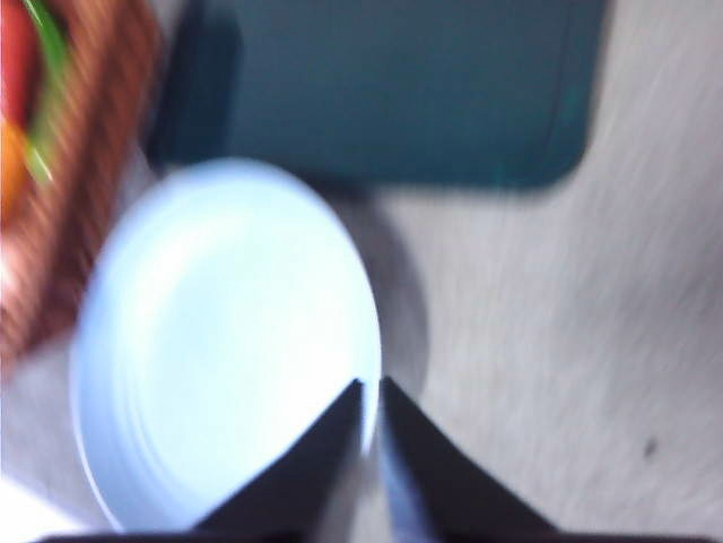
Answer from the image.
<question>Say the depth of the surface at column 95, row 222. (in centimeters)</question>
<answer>31.7 centimetres</answer>
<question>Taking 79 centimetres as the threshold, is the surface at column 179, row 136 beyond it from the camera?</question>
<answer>no</answer>
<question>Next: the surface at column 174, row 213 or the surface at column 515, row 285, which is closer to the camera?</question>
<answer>the surface at column 515, row 285</answer>
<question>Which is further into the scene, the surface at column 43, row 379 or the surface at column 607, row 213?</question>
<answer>the surface at column 43, row 379</answer>
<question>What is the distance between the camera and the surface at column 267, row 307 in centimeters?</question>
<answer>26.6 centimetres</answer>
